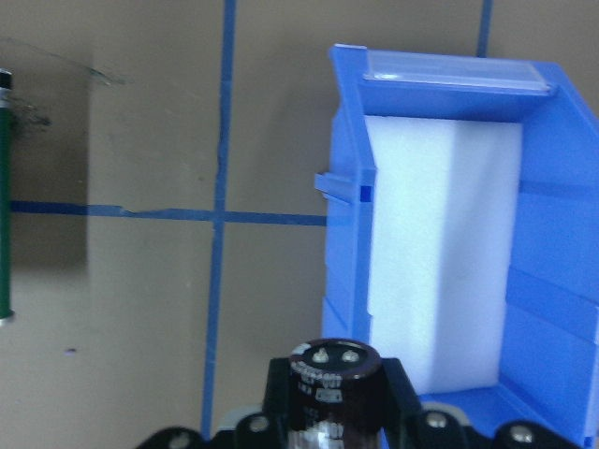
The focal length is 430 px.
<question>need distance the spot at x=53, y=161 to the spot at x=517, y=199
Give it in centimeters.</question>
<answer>41.7 cm.</answer>
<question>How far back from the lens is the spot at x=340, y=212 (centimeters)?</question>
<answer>34.3 cm.</answer>
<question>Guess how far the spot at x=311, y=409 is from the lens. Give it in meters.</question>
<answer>0.129 m.</answer>
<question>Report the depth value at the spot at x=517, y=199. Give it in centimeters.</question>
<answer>41.3 cm.</answer>
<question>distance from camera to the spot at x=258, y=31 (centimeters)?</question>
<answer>37.4 cm.</answer>
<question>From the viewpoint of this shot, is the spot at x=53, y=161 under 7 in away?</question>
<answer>No.</answer>
